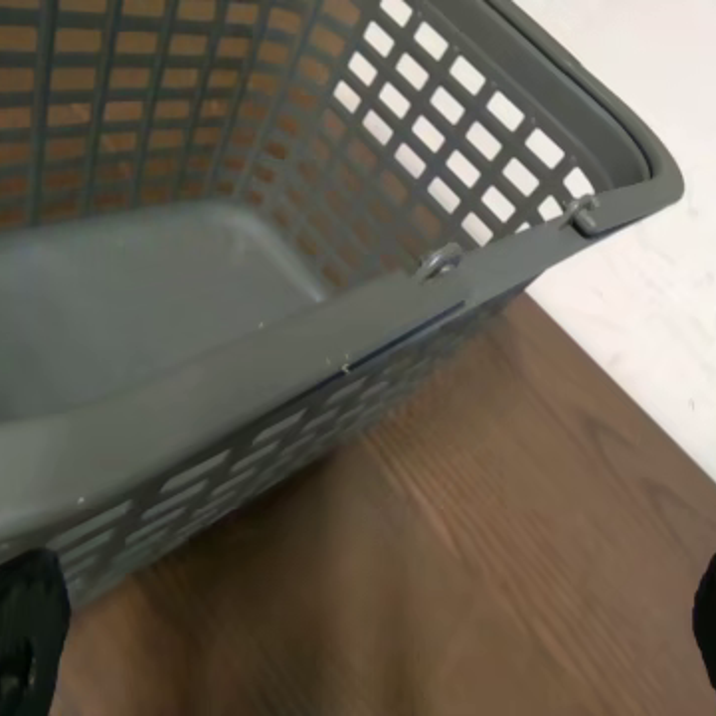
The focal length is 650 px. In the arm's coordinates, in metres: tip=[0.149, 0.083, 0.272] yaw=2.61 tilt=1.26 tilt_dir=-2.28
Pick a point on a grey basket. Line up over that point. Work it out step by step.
Grey basket: pixel (400, 122)
Spot straight below the gripper: below the image
Offset right in the image ≈ 0.063 m
Offset up in the image ≈ 0.375 m
Image right, in the arm's axes = (cos(yaw), sin(yaw)) = (cos(2.61), sin(2.61)) = (-0.862, 0.507)
Image up, in the arm's axes = (-sin(yaw), cos(yaw)) = (-0.507, -0.862)
Move = offset right · image right + offset up · image up = 0.063 · (-0.862, 0.507) + 0.375 · (-0.507, -0.862) = (-0.244, -0.291) m
Target = tip + move = (0.149, 0.083) + (-0.244, -0.291) = (-0.095, -0.208) m
Distance to move = √((-0.244)² + (-0.291)²) = 0.380 m
Lined up before the move (within 0.02 m)? 0.380 ≥ 0.02, so no
